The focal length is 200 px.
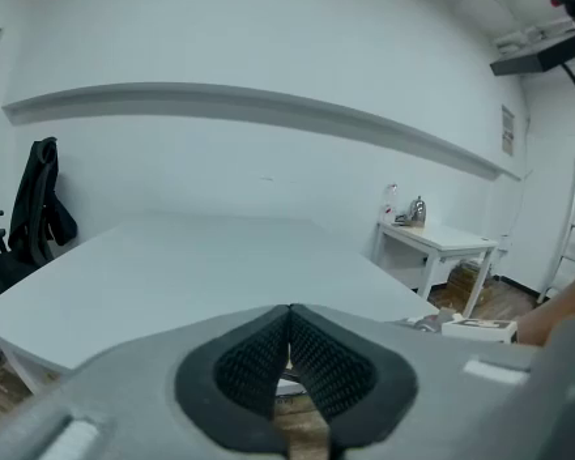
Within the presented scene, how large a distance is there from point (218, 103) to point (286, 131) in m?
0.47

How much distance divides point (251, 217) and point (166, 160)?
0.67 meters

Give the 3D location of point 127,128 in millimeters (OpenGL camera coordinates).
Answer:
(-1057, 644, -990)

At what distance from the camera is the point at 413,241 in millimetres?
1143

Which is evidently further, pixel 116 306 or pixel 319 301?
pixel 319 301

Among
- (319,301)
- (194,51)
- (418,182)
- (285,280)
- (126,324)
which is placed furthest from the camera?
(418,182)

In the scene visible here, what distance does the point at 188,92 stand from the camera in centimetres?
99.6

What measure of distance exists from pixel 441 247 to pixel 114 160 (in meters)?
2.10

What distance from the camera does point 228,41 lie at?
2.735ft

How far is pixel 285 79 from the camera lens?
0.96 metres

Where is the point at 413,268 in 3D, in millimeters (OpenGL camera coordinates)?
(1256, -404, -1774)

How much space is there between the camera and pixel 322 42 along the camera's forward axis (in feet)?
3.04

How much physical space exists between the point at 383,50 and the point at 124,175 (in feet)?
6.59

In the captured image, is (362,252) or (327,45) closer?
(327,45)

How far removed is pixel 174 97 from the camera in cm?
99.8

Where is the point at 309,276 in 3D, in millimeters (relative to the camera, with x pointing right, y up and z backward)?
(64, -139, -583)

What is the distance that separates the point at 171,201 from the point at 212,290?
38.58 inches

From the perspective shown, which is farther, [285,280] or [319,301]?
[285,280]

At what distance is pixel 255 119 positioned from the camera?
3.723 ft

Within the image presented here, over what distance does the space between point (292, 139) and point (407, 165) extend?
0.98m

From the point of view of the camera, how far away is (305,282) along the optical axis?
54.7cm

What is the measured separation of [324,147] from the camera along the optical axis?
49.72 inches

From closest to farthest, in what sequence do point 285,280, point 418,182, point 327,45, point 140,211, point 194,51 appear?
point 285,280 < point 194,51 < point 327,45 < point 140,211 < point 418,182
